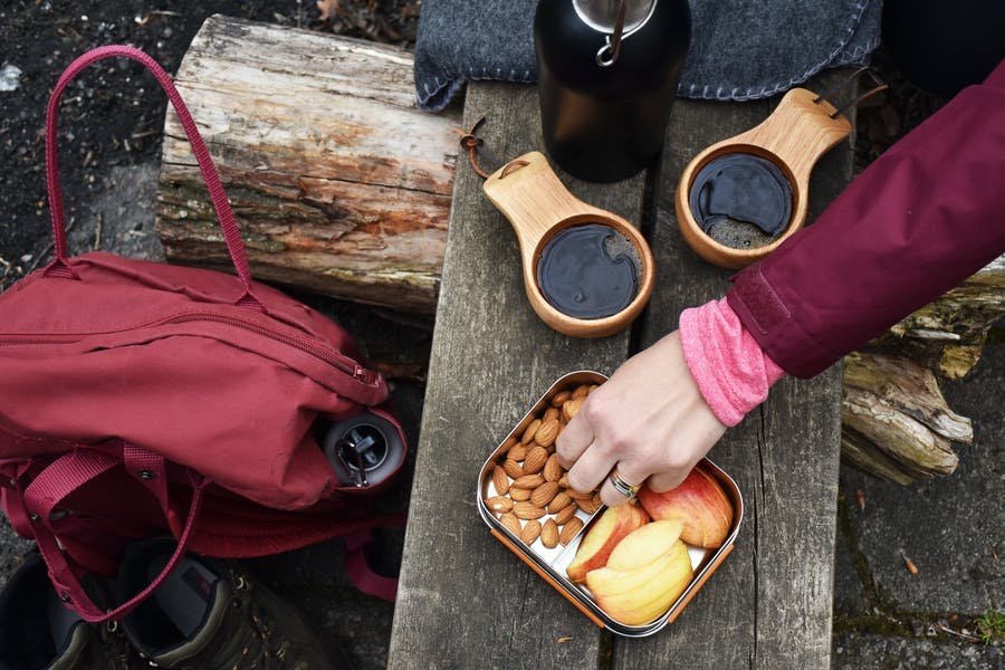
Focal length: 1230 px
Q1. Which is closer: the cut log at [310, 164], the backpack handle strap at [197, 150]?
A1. the backpack handle strap

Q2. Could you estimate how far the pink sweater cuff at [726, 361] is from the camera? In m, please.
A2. About 0.879 meters.

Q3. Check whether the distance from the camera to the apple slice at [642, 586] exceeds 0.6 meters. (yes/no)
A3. Yes.

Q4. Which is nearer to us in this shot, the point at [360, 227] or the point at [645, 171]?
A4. Should be the point at [645, 171].

